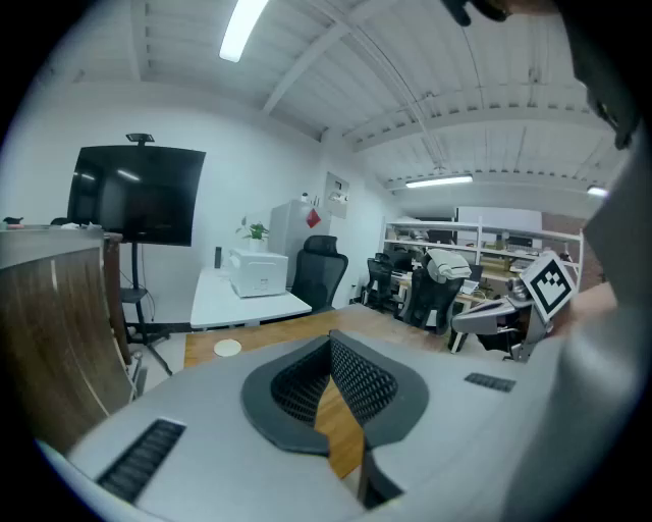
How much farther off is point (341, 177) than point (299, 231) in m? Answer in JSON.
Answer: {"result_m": 0.70}
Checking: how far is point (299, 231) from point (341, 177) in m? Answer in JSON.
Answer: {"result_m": 1.28}
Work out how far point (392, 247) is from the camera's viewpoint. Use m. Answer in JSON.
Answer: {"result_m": 3.63}
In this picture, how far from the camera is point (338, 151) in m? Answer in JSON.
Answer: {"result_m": 2.05}
